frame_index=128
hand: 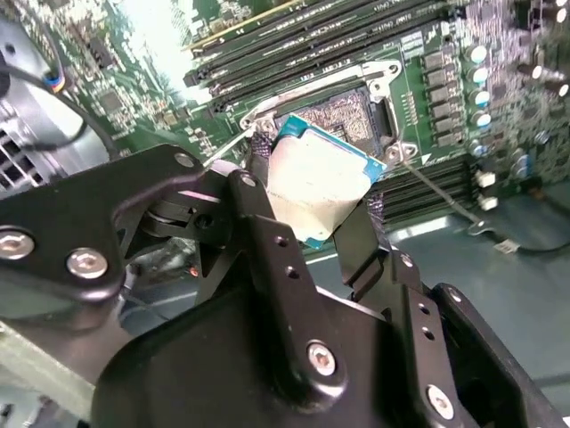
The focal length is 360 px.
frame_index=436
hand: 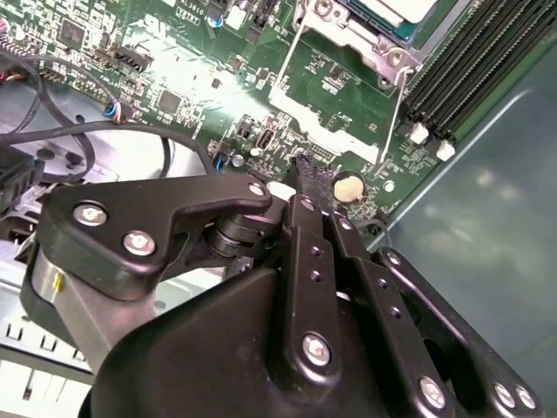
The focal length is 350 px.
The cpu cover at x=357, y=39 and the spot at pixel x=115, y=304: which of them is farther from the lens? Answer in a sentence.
The cpu cover at x=357, y=39 is farther.

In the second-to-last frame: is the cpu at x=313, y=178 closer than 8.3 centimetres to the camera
no

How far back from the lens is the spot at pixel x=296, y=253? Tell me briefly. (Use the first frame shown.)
Close to 8.4 centimetres.

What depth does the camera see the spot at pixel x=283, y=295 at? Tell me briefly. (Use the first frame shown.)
Estimated at 7.0 centimetres.

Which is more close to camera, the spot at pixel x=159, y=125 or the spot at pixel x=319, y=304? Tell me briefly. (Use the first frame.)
Should be the spot at pixel x=319, y=304.

